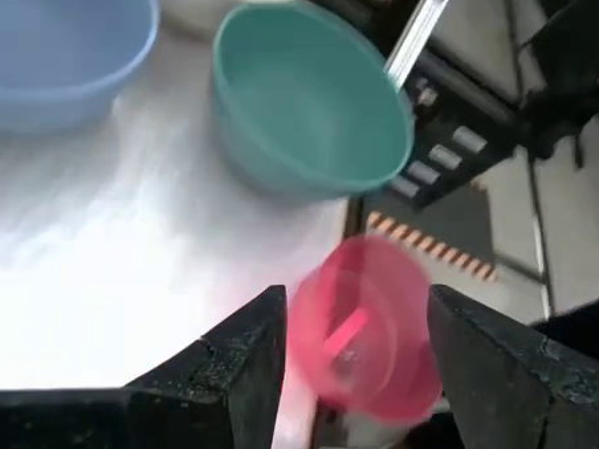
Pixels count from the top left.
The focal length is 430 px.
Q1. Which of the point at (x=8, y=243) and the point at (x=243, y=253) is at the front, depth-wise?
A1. It looks like the point at (x=8, y=243) is nearer.

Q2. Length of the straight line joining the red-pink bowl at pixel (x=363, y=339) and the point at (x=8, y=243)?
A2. Best guess: 9.1 inches.

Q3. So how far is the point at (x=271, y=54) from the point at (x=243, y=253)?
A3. About 6.0 inches apart.

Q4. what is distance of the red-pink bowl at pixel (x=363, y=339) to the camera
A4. Its depth is about 12.3 inches.

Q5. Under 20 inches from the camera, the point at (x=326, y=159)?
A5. yes

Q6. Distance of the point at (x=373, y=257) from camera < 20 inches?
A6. yes

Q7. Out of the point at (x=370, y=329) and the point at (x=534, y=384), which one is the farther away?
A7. Farther: the point at (x=370, y=329)

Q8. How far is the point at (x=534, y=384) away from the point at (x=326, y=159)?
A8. I'd say 11.6 inches.

